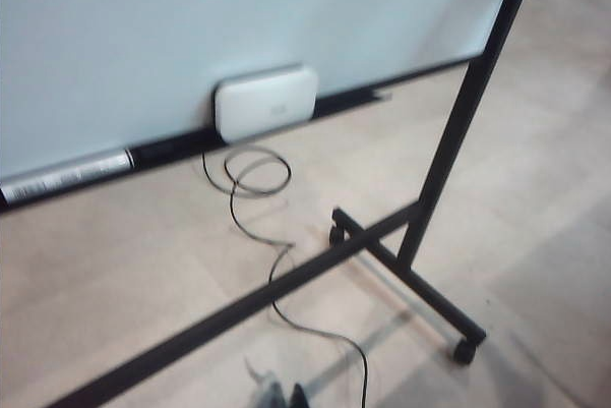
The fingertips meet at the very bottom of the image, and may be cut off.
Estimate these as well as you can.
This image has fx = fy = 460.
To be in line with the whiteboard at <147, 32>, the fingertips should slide 5.9 inches to the left.
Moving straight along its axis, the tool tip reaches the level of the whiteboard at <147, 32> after 14.0 inches.
